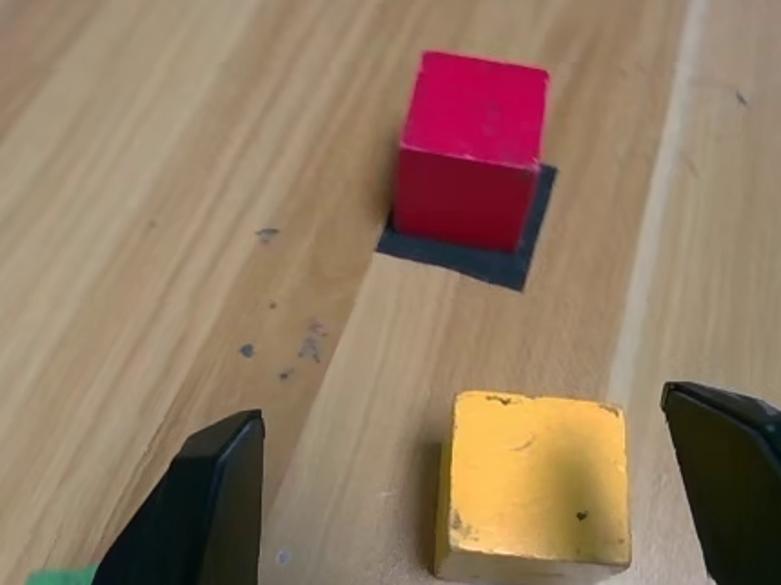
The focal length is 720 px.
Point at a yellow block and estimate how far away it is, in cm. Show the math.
Pixel: (533, 505)
Edge pixels: (443, 484), (627, 498)
Size in the image = sqrt((627 - 443)**2 + (498 - 484)**2) = 185 px
Actual size ~ 4.1 cm
Distance from the camera = focal length * actual size / size in the image = 720 * 4.1 / 185 = 16.0 cm
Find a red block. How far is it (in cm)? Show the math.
Pixel: (469, 151)
Edge pixels: (455, 241), (486, 61)
Size in the image = sqrt((486 - 455)**2 + (241 - 61)**2) = 183 px
Actual size ~ 5.3 cm
Distance from the camera = focal length * actual size / size in the image = 720 * 5.3 / 183 = 20.9 cm
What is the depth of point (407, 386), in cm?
21.1
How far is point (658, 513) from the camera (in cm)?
19.5
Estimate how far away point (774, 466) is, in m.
0.09
